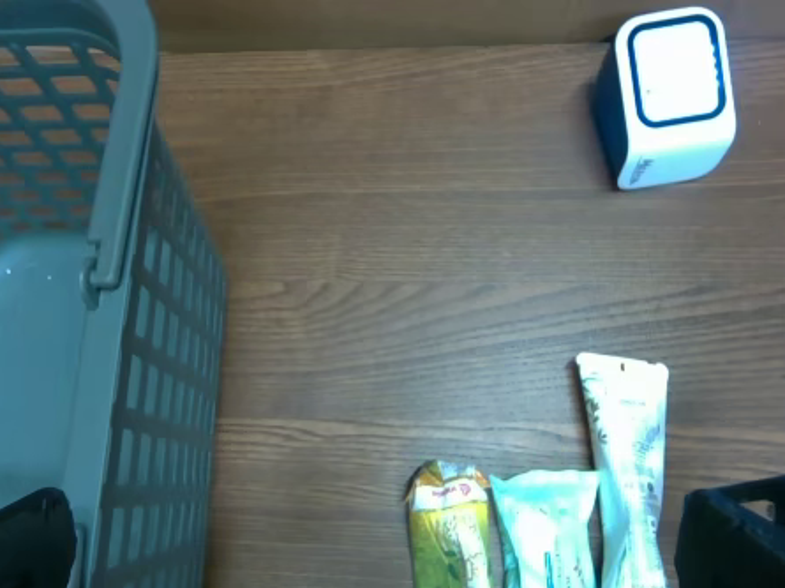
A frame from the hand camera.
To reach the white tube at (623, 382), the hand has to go right.
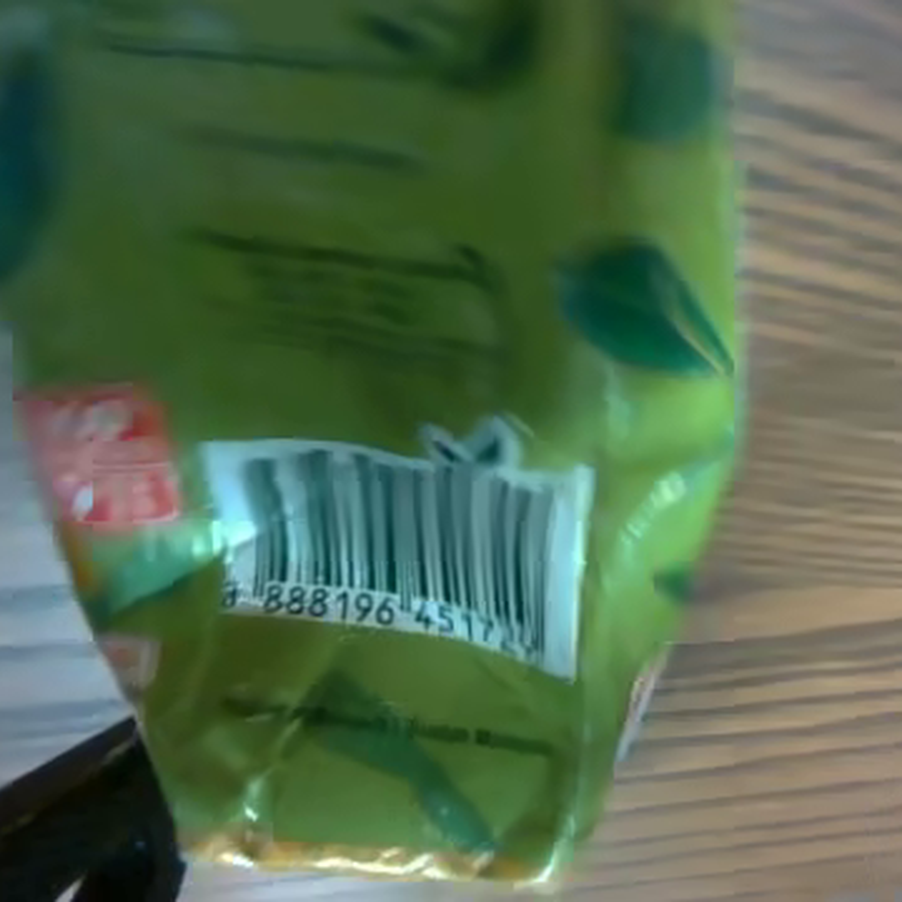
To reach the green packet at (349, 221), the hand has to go left.
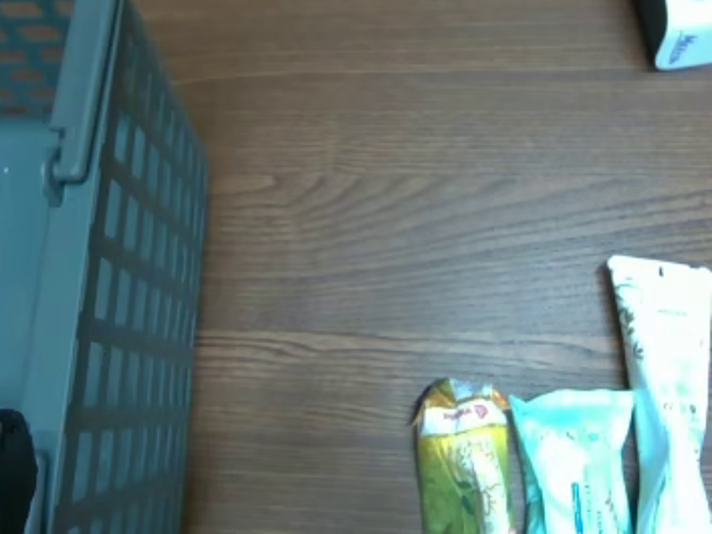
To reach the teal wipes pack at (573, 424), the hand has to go right.
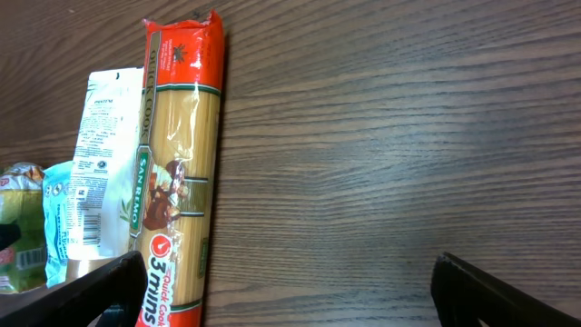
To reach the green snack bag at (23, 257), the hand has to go left.
